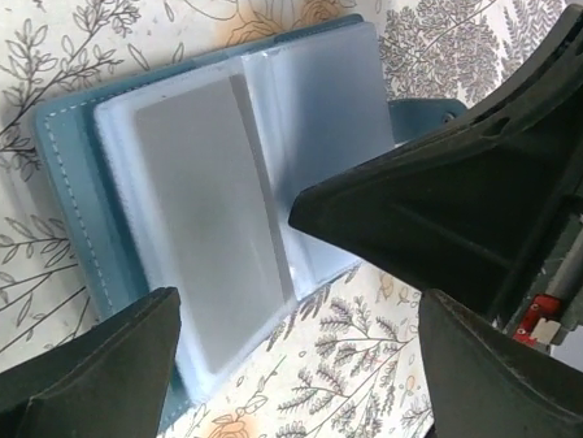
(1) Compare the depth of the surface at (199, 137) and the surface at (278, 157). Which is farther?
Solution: The surface at (278, 157).
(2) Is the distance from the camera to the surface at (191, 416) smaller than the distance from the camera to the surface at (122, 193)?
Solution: No.
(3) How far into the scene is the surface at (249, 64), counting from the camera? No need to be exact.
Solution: 0.19 m.
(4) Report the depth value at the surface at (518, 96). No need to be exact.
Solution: 0.17 m.
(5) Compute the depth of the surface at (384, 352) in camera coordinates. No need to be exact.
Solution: 0.29 m.
